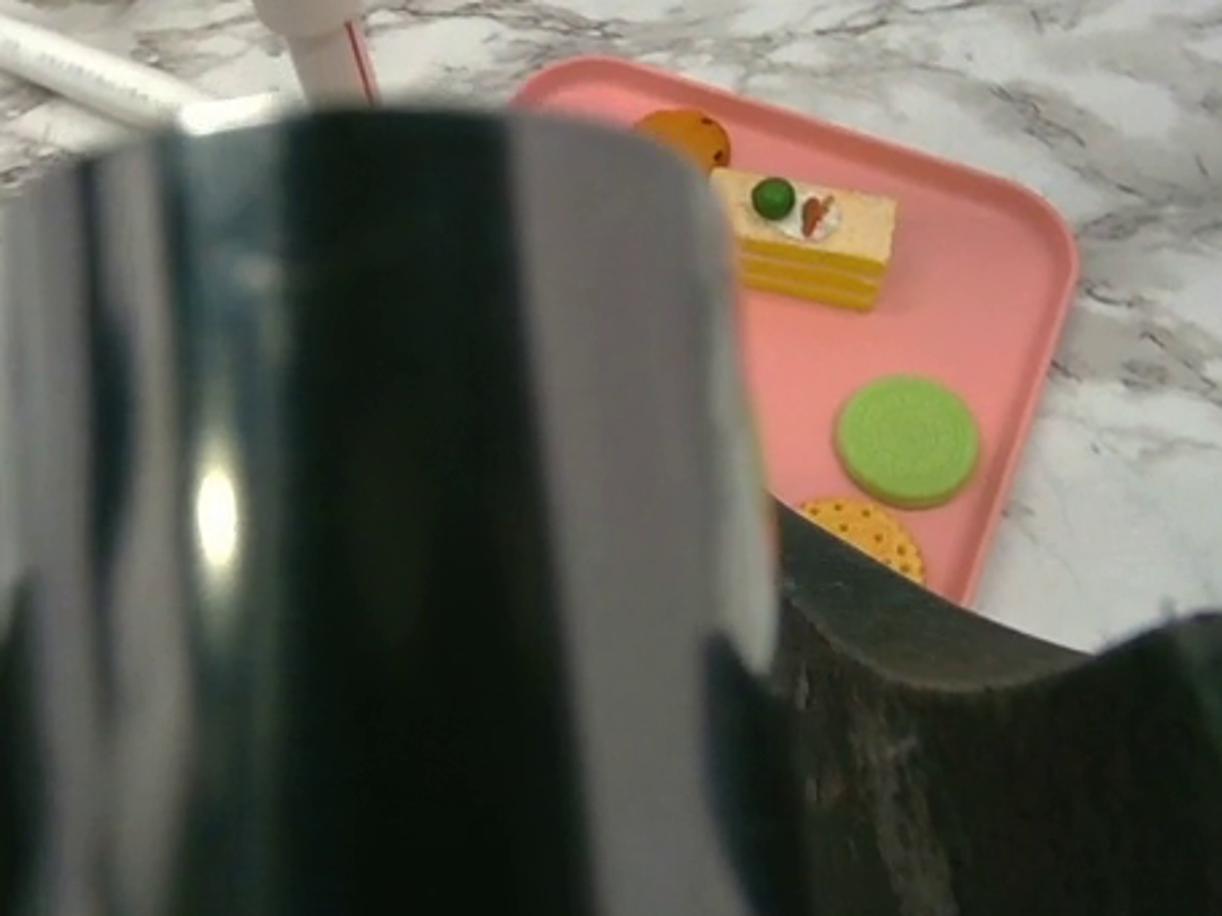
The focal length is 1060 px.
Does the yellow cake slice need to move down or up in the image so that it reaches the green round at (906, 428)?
down
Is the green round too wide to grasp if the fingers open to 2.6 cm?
yes
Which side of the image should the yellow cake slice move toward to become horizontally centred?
left
